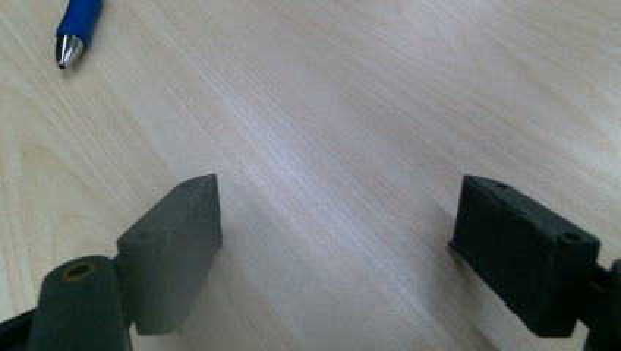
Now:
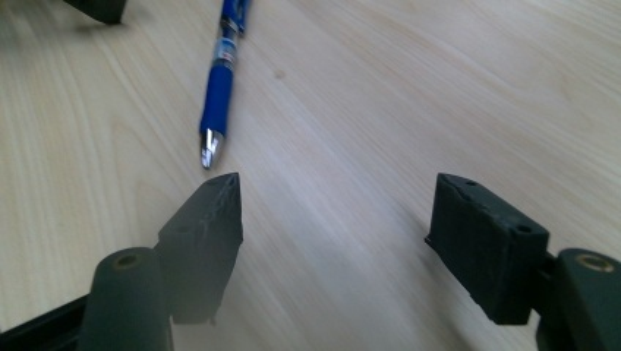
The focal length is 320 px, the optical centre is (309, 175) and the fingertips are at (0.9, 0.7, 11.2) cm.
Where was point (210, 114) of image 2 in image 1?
[70, 19]
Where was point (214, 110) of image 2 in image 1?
[76, 16]
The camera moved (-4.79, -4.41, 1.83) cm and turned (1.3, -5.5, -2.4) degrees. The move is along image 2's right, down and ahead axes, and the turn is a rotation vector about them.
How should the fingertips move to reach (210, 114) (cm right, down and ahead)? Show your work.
In image 1: (70, 19)
Lens distortion: small
Without the rotation = (70, 19) rotated by (-1.3, 5.5, 2.4) degrees = (123, 29)
Disparity in x = 123 − 210 = -87 px
Pixels from centre = 123 − 309 = -186 px
Depth = (focal length × move right − pixels from centre × move ahead) ÷ disparity = (320 × (-4.79) − (-186) × 1.83) ÷ (-87) = (-1532.8 − (-340.38)) ÷ (-87) = -1192.42 ÷ (-87) = 13.7 cm
Right of the camera = (x − centre x) × depth ÷ focal length = (210 − 309) × 13.7 ÷ 320 = -4.2 cm
Down from the camera = (y − centre y) × depth ÷ focal length = (114 − 175) × 13.7 ÷ 320 = -2.6 cm
From the fingertips = (right, down, depth) − fingertips = (-4.2, -2.6, 13.7) − (0.9, 0.7, 11.2) = (-5.1, -3.3, 2.5) cm
Is that point where the fingertips would close? no
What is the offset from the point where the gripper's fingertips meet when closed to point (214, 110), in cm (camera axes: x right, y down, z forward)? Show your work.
In image 1: (76, 16)
Lens distortion: small
Without the rotation = (76, 16) rotated by (-1.3, 5.5, 2.4) degrees = (128, 26)
Disparity in x = 128 − 214 = -86 px
Pixels from centre = 128 − 309 = -181 px
Depth = (focal length × move right − pixels from centre × move ahead) ÷ disparity = (320 × (-4.79) − (-181) × 1.83) ÷ (-86) = (-1532.8 − (-331.23)) ÷ (-86) = -1201.57 ÷ (-86) = 14.0 cm
Right of the camera = (x − centre x) × depth ÷ focal length = (214 − 309) × 14.0 ÷ 320 = -4.2 cm
Down from the camera = (y − centre y) × depth ÷ focal length = (110 − 175) × 14.0 ÷ 320 = -2.8 cm
From the fingertips = (right, down, depth) − fingertips = (-4.2, -2.8, 14.0) − (0.9, 0.7, 11.2) = (-5.1, -3.5, 2.8) cm
Is that point where the fingertips would close? no
